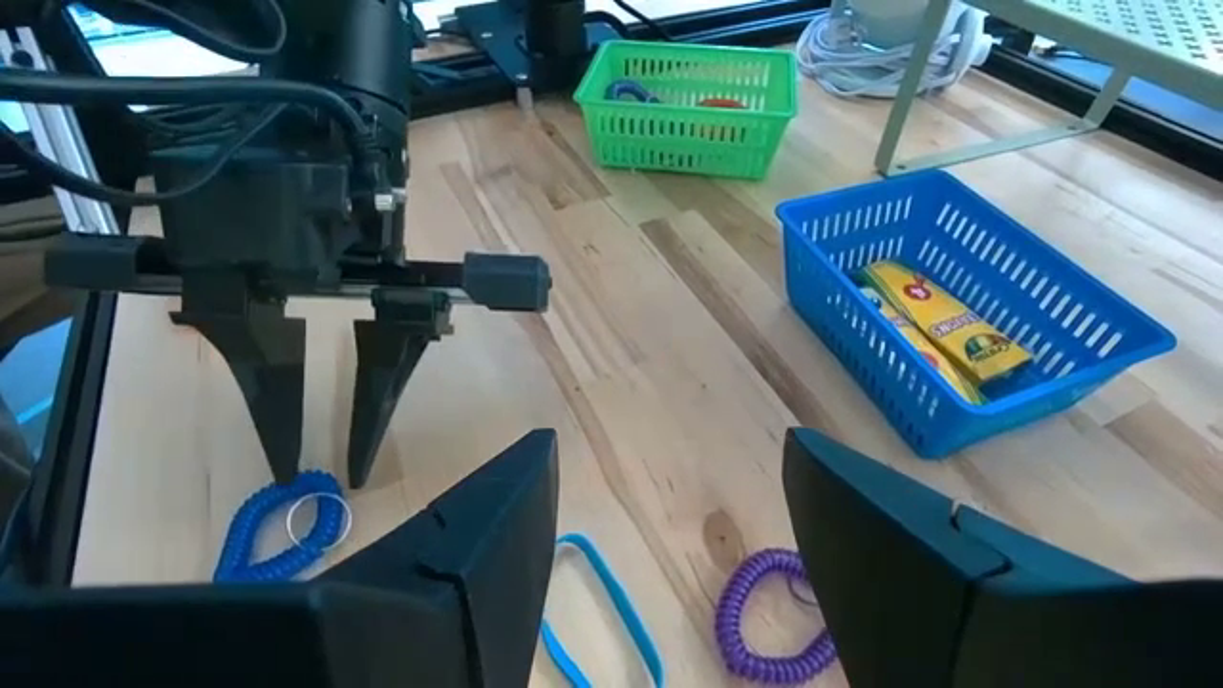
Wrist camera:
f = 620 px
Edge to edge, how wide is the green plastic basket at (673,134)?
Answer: Around 0.147 meters.
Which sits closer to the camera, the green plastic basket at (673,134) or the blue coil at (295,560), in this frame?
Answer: The blue coil.
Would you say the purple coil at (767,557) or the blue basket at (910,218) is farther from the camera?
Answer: The blue basket.
